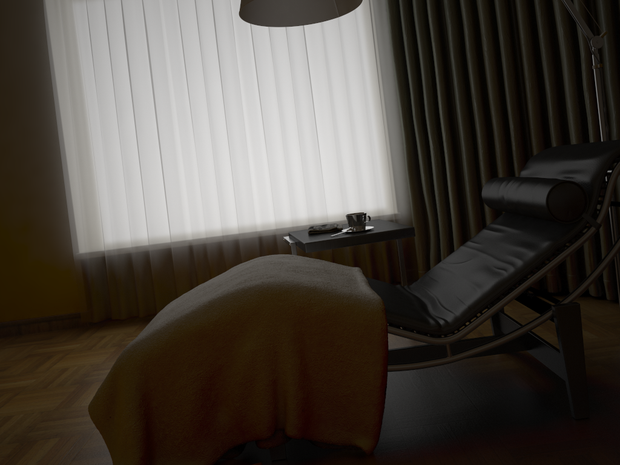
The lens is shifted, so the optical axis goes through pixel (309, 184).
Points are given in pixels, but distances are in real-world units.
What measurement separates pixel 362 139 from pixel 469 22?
94 centimetres

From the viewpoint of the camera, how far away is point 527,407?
5.50 feet

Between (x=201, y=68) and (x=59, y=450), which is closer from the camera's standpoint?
(x=59, y=450)

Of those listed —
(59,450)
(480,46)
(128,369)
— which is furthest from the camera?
(480,46)

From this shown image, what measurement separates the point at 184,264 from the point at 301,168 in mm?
950

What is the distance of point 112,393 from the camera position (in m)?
1.55

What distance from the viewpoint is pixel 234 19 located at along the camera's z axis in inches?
133

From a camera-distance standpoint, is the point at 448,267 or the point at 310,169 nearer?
the point at 448,267

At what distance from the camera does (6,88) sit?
341cm

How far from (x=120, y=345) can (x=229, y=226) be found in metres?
0.94

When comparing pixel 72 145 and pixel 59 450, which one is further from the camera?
pixel 72 145

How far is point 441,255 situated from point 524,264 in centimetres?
158

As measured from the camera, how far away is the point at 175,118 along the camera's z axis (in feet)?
11.1

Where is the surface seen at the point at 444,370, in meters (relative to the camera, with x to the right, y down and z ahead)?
(0.52, 0.71, 2.05)

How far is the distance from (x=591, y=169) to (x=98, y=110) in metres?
2.78

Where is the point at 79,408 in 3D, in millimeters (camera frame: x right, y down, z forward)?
(-910, 887, 2112)

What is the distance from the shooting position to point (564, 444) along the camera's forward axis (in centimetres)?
145

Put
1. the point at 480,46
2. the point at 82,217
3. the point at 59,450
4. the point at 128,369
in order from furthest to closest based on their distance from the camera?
1. the point at 82,217
2. the point at 480,46
3. the point at 59,450
4. the point at 128,369

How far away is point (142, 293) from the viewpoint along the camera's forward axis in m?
3.36

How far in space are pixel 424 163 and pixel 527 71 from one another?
77cm

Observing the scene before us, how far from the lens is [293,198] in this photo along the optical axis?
11.1 feet

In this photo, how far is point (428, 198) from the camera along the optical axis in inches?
127

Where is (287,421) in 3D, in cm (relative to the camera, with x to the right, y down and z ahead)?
(-6, 67, 150)
